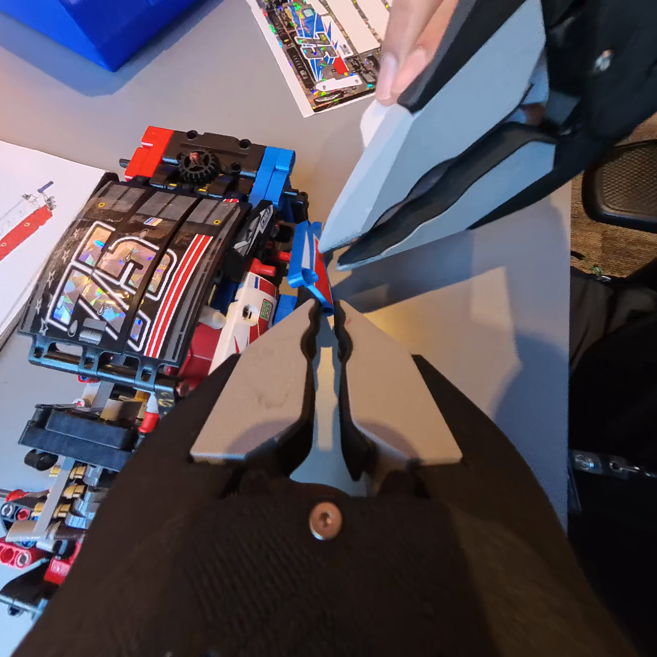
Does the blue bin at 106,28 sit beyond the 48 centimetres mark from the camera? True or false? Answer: false
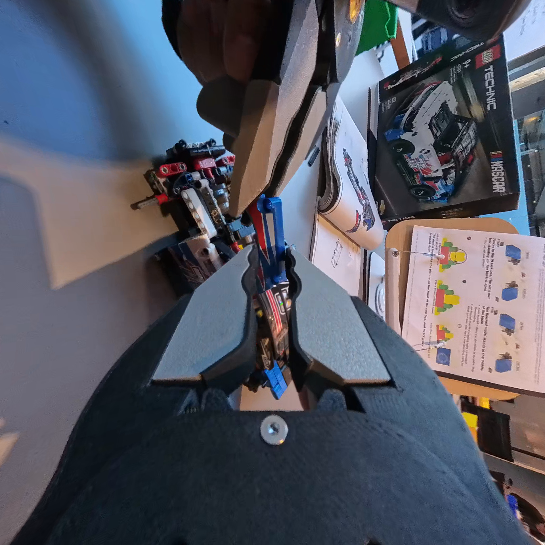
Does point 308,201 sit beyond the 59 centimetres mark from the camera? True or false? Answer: false
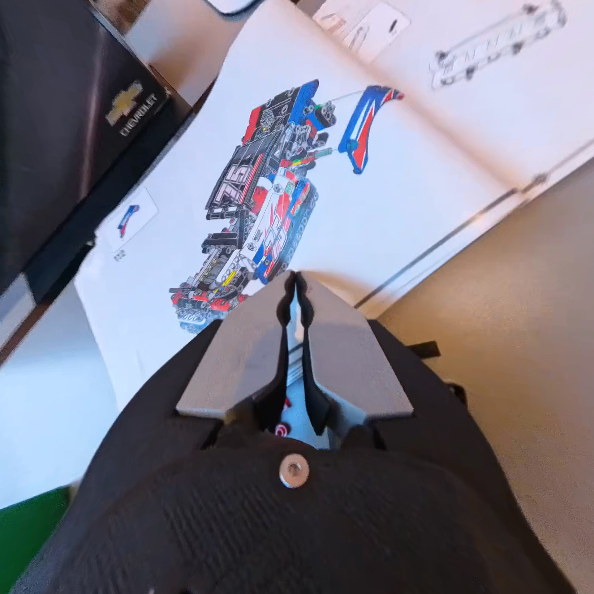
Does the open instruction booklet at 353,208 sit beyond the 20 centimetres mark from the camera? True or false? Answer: false
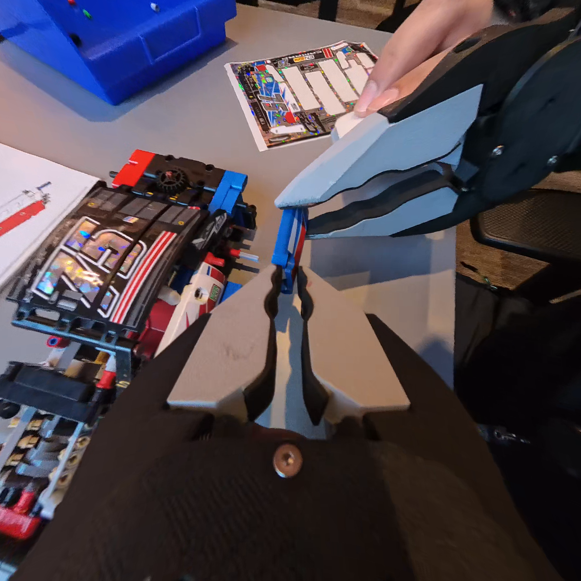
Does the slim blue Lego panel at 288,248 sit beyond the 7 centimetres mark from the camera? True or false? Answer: true
